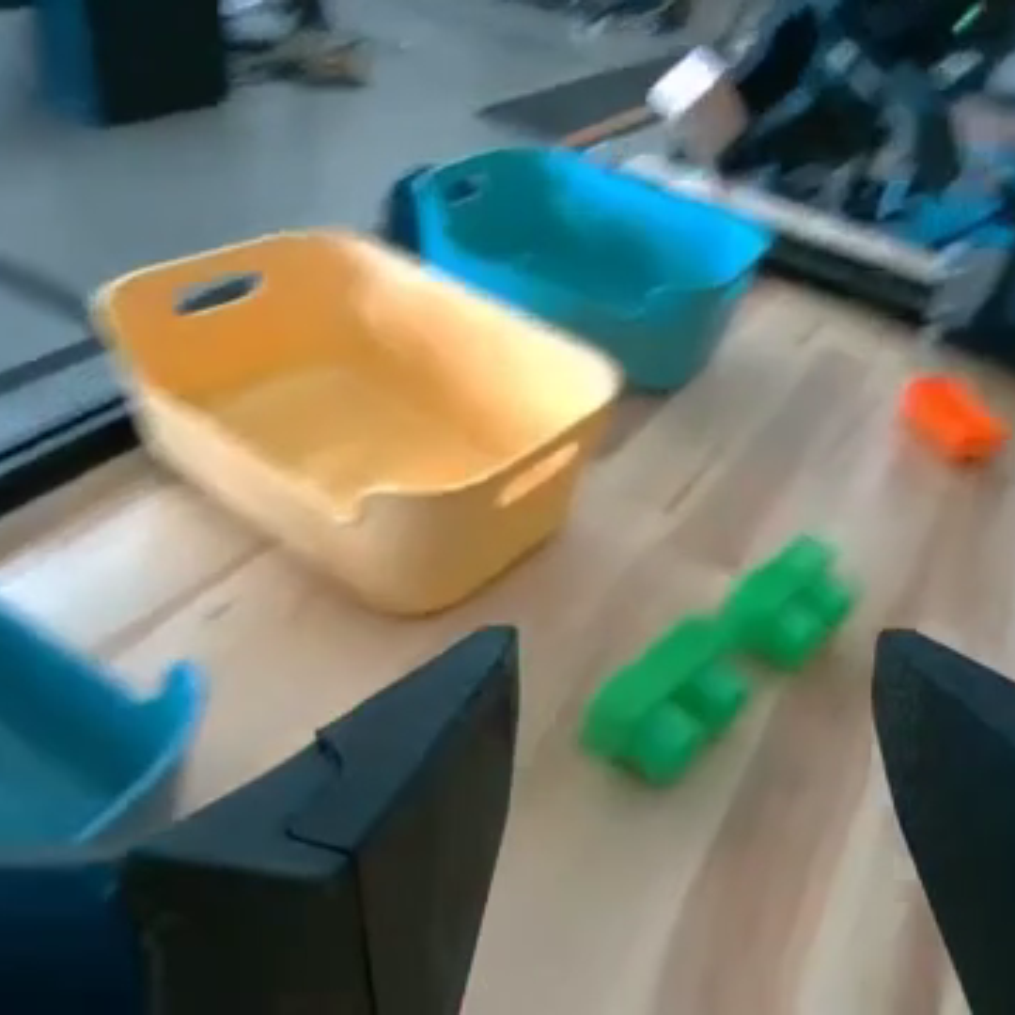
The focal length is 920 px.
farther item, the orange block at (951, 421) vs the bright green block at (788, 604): the orange block
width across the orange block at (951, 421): 6.9 centimeters
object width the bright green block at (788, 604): 5.9 centimeters
